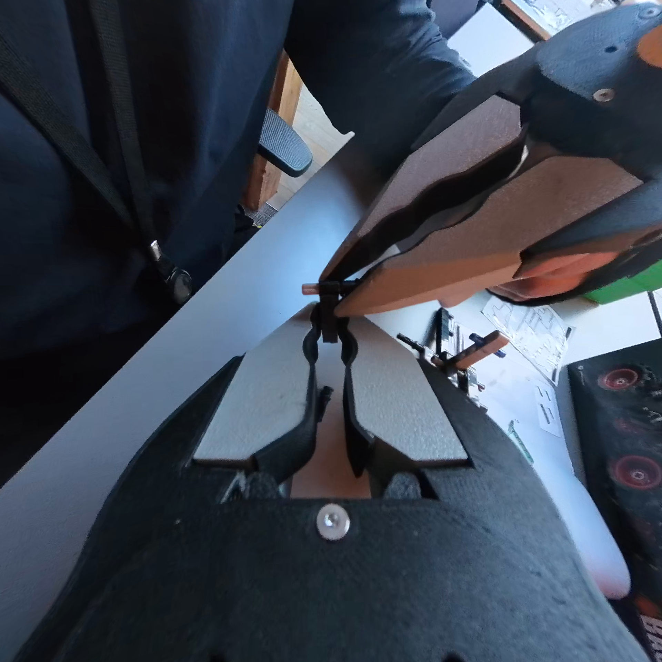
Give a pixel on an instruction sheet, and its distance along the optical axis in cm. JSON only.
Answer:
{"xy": [530, 333], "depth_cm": 32.2}

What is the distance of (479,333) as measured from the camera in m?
0.287

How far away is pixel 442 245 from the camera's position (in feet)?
0.314

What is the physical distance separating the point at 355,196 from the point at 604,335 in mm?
395

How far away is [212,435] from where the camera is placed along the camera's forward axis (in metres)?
0.069

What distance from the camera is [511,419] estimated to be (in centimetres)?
24.5

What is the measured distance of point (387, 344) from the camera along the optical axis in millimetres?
102

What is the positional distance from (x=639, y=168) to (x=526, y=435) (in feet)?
0.734

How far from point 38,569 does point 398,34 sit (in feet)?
1.372

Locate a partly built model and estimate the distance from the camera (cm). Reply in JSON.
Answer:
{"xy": [461, 362], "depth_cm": 17.6}

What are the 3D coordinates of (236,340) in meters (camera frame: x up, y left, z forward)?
(-0.007, 0.064, 0.188)

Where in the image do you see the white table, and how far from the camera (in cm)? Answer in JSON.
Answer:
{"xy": [250, 272], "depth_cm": 21.4}

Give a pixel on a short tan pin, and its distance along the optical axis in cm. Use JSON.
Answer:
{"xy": [310, 288], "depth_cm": 11.4}

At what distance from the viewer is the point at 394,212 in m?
0.106

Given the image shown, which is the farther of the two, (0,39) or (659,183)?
(0,39)

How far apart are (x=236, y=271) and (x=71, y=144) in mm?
104

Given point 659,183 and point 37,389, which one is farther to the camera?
point 37,389

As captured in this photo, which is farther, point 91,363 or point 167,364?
point 91,363

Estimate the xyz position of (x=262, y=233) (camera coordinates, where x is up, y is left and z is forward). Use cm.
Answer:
(8.2, 5.7, 23.4)

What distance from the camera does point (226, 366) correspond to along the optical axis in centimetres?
9.2

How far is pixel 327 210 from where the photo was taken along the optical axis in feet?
0.907
